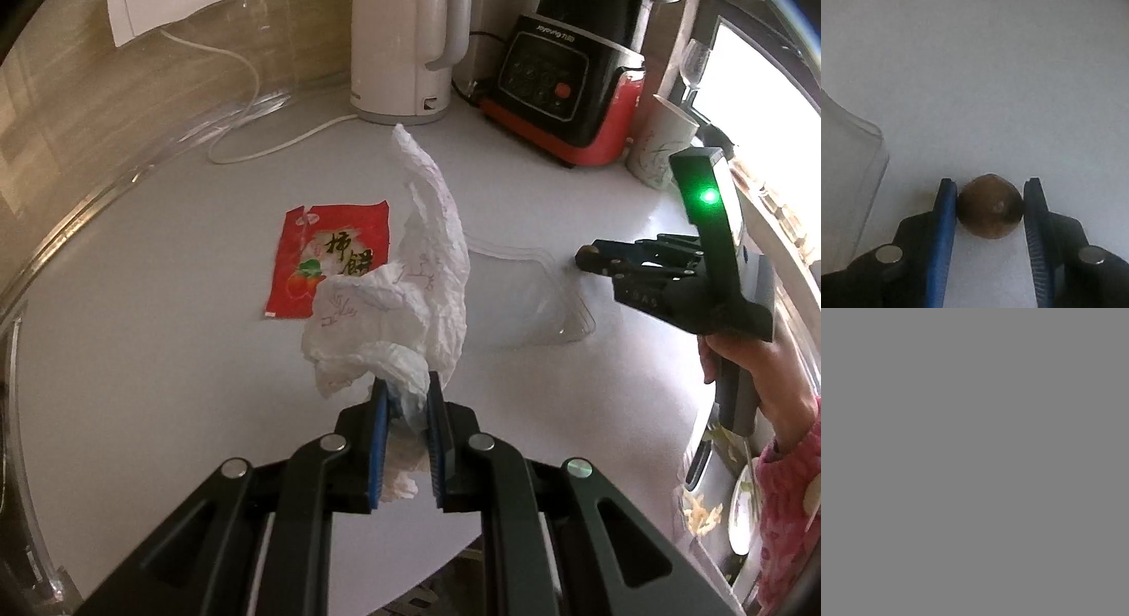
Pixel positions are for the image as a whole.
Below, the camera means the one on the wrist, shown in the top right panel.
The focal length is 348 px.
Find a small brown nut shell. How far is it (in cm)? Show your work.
Position in the image: (990, 205)
Edge pixels: (975, 235), (1003, 178)
Apparent size = sqrt((1003 - 975)^2 + (235 - 178)^2) = 64 px
True size: about 2.3 cm
Depth = focal length * true size / apparent size = 348 * 2.3 / 64 = 12.5 cm
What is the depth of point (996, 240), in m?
0.12
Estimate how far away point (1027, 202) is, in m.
0.11
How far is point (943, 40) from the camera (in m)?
0.18
